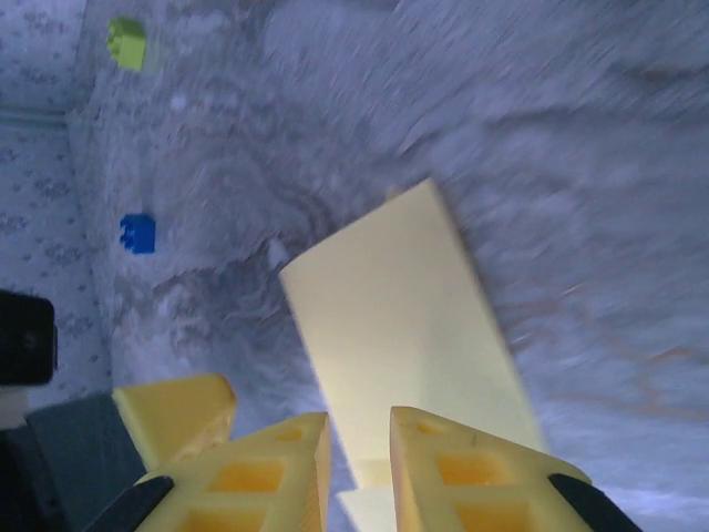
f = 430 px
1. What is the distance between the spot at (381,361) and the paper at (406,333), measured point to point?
2.3 centimetres
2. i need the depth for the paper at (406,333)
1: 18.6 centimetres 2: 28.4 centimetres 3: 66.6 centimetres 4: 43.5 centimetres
1: 18.6 centimetres
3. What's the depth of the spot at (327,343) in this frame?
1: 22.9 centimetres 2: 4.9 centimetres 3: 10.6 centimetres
1: 22.9 centimetres
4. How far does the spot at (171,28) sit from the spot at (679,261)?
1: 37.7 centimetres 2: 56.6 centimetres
1: 37.7 centimetres
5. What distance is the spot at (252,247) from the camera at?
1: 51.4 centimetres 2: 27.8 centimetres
2: 27.8 centimetres
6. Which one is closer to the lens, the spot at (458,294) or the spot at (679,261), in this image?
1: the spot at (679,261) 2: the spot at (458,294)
1: the spot at (679,261)
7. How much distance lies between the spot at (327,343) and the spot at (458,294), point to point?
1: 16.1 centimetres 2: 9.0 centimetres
2: 9.0 centimetres
